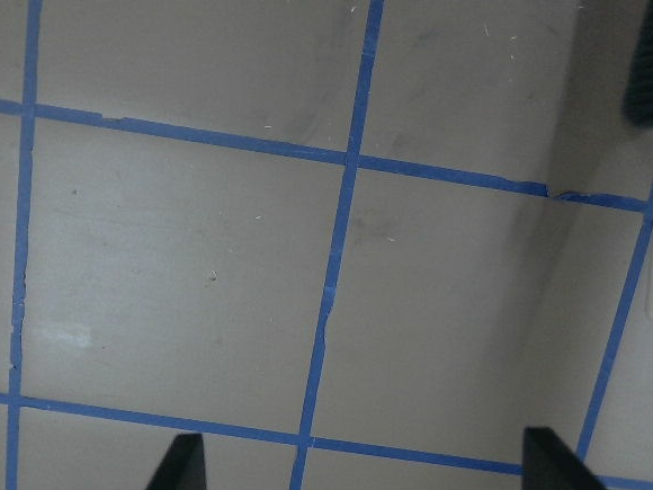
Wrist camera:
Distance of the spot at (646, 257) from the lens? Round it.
Approx. 16 inches.
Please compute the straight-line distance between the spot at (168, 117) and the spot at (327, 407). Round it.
Approx. 10 inches.
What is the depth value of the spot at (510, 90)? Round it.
Approx. 15 inches.
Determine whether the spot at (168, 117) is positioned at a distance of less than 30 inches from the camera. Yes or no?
Yes.
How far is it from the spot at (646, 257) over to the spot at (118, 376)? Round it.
Approx. 17 inches.
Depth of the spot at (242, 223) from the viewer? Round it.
Approx. 16 inches.
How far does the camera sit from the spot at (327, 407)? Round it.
Approx. 17 inches.
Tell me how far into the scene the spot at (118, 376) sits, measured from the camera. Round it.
Approx. 17 inches.
